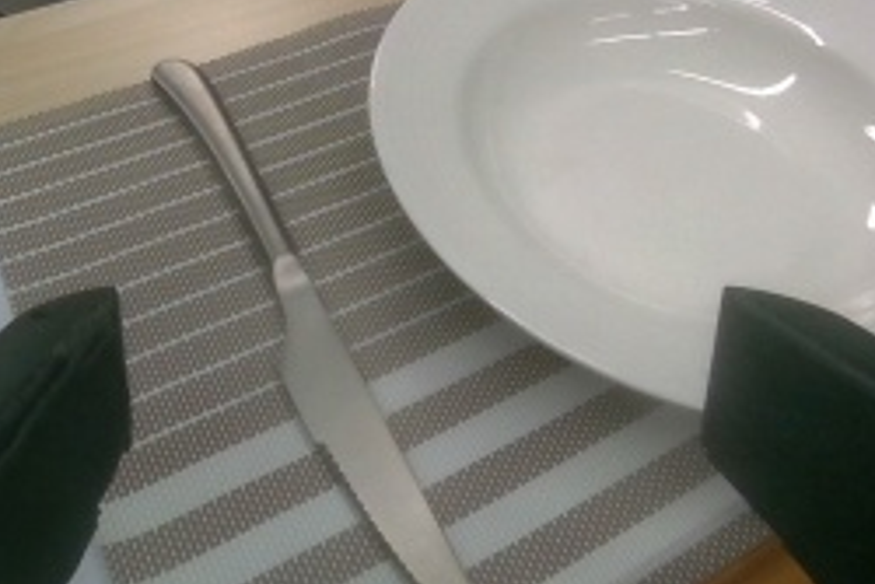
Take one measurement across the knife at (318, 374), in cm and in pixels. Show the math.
True size ≈ 2.1 cm
Opposite edges: (287, 391), (352, 357)
Size in pixels = √((352 − 287)² + (391 − 357)²) = 73 px
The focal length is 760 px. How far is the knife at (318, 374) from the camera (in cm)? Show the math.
Distance = focal length × true size ÷ size in pixels = 760 × 2.1 ÷ 73 = 21.9 cm
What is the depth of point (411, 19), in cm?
25.8
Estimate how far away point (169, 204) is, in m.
0.250
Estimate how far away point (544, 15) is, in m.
0.277
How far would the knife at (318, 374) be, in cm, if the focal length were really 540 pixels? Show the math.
Distance = focal length × true size ÷ size in pixels = 540 × 2.1 ÷ 73 = 15.5 cm
